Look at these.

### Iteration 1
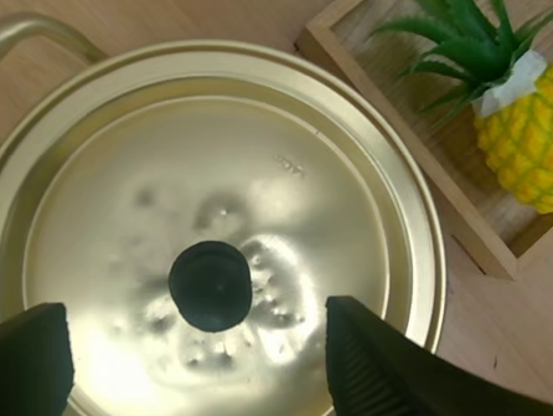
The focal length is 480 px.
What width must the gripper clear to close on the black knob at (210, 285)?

Roughly 0.025 m.

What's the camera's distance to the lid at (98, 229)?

Roughly 0.172 m.


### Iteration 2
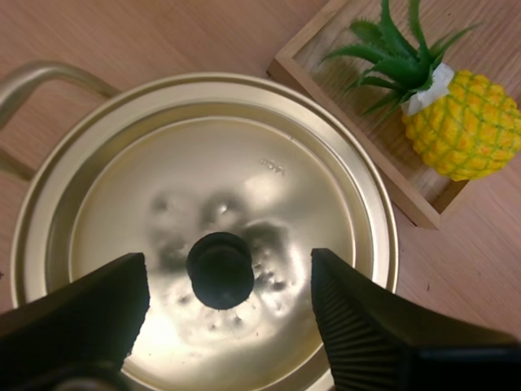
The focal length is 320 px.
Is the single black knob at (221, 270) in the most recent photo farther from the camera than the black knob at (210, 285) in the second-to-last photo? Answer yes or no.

No.

